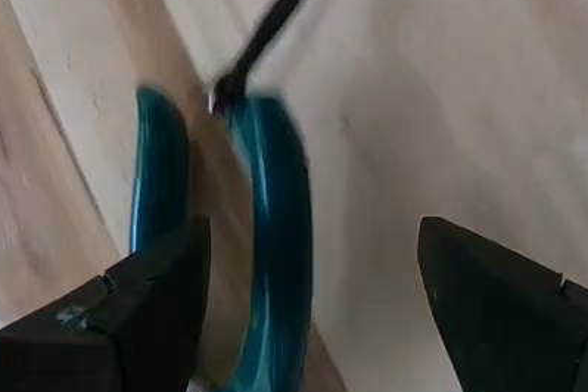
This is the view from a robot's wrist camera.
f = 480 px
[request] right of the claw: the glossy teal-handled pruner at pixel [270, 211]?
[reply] No.
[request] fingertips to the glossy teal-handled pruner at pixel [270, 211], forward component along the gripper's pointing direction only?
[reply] Estimated 0.3 in.
